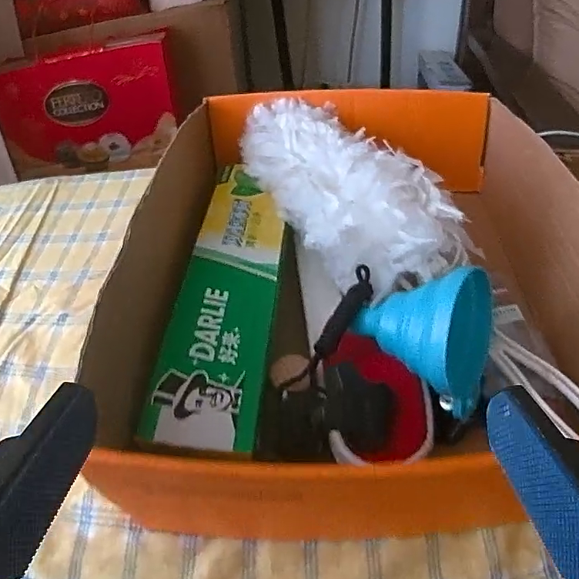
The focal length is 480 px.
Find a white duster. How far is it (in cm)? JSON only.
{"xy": [351, 192], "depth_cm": 26.6}
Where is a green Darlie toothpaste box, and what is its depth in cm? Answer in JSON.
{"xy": [220, 339], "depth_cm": 24.0}
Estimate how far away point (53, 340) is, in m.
0.298
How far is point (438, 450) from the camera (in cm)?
22.0
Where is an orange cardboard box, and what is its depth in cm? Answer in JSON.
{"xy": [305, 497], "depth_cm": 14.7}
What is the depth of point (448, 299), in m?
0.201
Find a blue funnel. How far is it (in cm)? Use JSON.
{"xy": [440, 327], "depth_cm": 19.7}
